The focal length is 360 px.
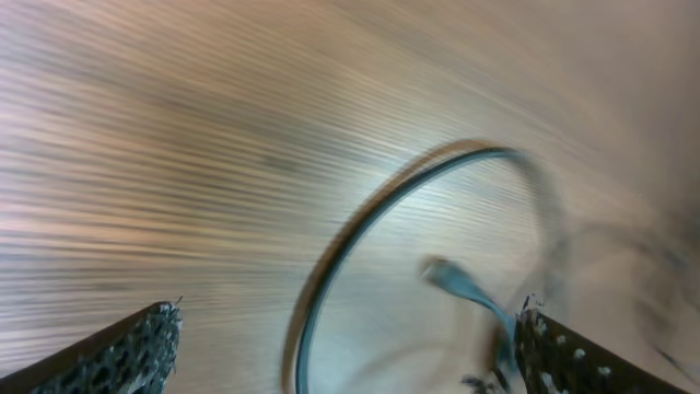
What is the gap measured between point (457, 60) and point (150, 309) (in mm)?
164

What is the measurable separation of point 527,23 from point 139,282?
0.226 meters

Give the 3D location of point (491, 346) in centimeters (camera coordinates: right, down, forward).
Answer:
(11.2, 11.8, 28.0)

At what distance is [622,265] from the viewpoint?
42.8cm

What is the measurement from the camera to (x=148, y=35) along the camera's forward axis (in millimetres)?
101

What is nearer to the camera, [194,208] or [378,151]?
[194,208]

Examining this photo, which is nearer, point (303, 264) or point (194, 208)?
point (194, 208)

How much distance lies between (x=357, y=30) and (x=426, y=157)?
0.071 m

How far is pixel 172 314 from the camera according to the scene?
0.096 meters

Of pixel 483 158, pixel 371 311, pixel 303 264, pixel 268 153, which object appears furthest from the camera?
pixel 483 158

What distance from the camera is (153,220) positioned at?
0.376 feet

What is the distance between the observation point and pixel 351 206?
0.160 m

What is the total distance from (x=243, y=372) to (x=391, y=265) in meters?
0.085

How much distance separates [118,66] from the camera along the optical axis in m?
0.099

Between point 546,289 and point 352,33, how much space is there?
28.5cm

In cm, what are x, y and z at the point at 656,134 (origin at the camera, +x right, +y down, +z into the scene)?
(32.4, -6.8, 37.2)

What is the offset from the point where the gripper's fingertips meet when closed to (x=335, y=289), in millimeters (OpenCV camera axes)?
(-6, 10, 73)

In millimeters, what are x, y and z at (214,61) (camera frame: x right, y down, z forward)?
(-43, -43, 113)

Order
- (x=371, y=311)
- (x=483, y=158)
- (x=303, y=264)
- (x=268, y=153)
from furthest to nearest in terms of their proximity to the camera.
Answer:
(x=483, y=158) > (x=371, y=311) > (x=303, y=264) > (x=268, y=153)

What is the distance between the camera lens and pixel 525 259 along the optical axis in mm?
274

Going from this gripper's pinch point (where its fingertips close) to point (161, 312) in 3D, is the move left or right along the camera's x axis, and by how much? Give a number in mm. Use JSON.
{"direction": "left", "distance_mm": 47}

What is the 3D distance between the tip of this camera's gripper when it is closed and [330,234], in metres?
0.065

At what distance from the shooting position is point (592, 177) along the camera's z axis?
1.003 ft

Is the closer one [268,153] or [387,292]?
[268,153]

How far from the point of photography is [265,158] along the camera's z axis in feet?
0.429

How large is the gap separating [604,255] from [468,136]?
0.965ft

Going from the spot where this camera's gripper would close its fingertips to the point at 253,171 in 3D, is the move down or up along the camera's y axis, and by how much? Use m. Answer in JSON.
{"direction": "up", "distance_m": 0.043}
